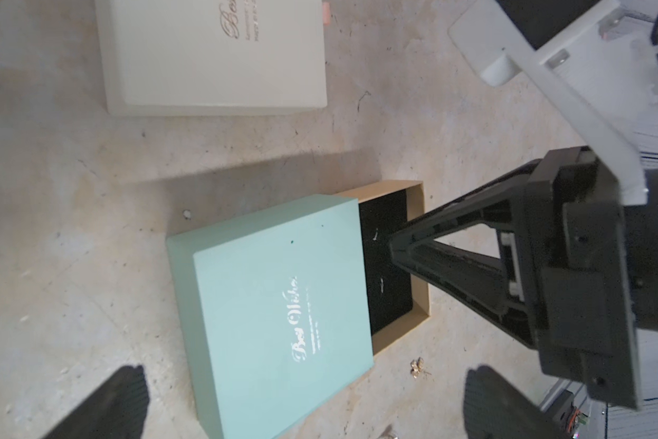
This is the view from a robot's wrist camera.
Quick check: fingertips to the mint-green box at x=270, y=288, along the approach axis, how far? In millimetres, please. A rough figure will do. Digits only. Answer: 55
hmm, the mint-green box... left of my hand or right? Answer: left
